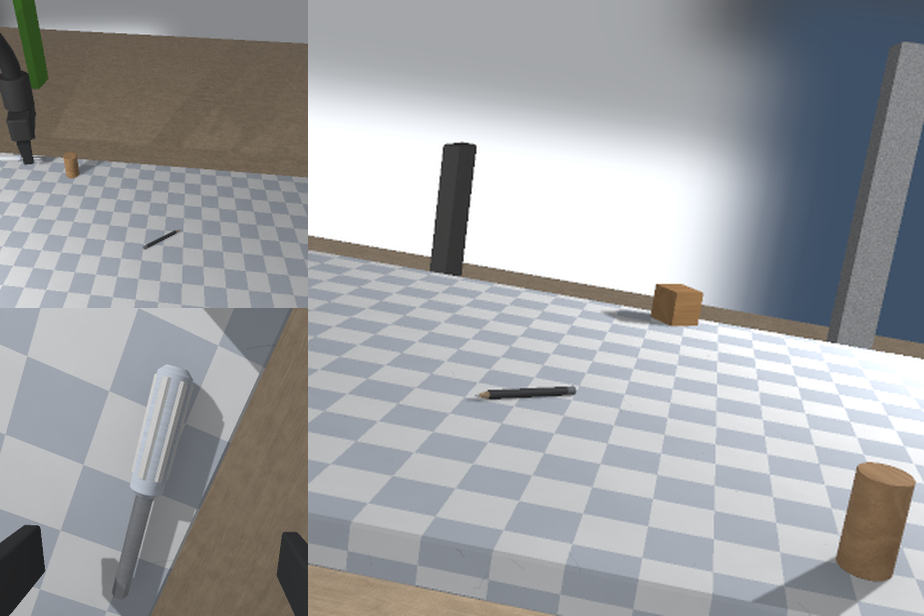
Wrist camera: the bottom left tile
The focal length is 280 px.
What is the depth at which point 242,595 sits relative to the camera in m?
1.115

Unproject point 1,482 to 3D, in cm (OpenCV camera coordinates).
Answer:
(-7.3, 1.0, 15.3)

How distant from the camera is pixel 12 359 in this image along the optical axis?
13.7 cm

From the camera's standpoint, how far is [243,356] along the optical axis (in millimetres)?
123

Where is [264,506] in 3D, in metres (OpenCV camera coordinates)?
(0.425, 0.167, 1.011)

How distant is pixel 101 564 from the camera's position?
15.8 centimetres

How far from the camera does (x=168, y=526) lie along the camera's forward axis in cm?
14.8

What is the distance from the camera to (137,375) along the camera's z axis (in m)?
0.131

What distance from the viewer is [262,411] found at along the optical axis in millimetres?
930

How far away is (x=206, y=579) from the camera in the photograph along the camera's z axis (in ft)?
3.659

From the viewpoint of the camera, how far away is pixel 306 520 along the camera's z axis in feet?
3.294
